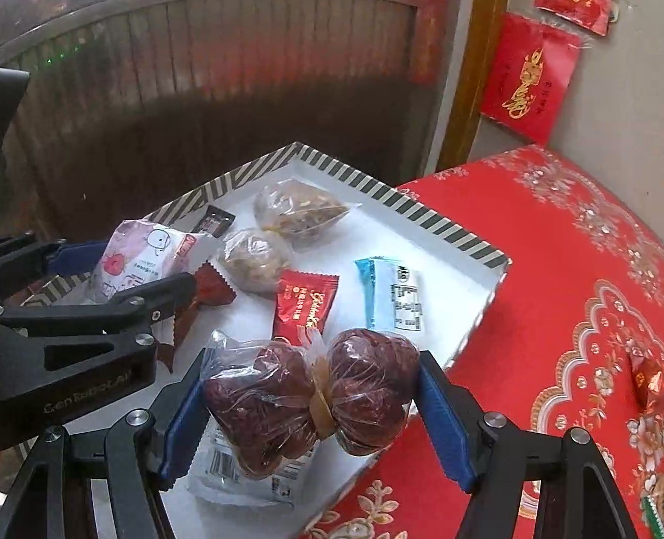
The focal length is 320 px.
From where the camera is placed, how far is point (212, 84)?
1.061ft

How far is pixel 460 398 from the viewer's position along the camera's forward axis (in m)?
0.08

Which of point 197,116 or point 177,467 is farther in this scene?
point 197,116

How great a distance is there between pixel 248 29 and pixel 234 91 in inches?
3.33

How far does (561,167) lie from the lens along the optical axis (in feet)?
1.44

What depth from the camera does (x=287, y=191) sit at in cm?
23.1

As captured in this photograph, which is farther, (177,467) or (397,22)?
(397,22)

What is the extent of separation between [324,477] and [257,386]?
3.52 inches

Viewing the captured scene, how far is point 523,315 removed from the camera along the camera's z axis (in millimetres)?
222

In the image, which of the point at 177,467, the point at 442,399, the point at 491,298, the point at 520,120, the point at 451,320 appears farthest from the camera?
the point at 520,120

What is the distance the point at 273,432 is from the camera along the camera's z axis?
9.0 centimetres

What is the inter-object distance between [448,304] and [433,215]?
0.221 feet

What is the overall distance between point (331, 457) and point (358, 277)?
0.12 metres

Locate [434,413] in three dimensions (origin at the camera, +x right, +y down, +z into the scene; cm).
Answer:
(3.2, 4.3, 8.7)

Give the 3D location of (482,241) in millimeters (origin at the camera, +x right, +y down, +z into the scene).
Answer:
(109, -21, 214)

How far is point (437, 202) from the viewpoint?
306 mm

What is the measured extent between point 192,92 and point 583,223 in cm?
52.4

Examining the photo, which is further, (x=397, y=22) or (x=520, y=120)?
(x=520, y=120)

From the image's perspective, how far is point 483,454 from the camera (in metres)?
0.06

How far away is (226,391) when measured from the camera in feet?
0.29

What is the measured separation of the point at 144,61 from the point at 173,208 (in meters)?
0.20

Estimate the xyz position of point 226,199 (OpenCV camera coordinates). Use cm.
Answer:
(-9.0, -6.0, 26.0)

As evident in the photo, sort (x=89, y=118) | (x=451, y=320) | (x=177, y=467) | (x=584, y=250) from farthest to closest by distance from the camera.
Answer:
(x=584, y=250) → (x=89, y=118) → (x=451, y=320) → (x=177, y=467)
